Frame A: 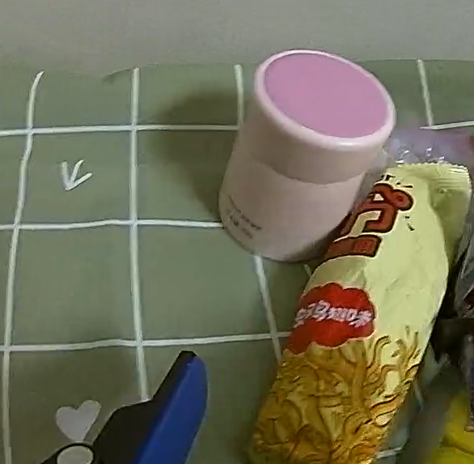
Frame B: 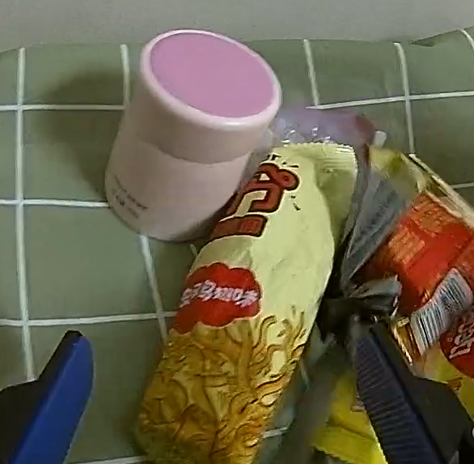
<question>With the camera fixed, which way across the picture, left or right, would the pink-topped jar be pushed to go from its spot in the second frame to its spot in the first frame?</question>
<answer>Right</answer>
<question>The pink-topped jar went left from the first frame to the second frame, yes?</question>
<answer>Yes</answer>
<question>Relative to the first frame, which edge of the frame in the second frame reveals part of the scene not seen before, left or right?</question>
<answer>Right</answer>
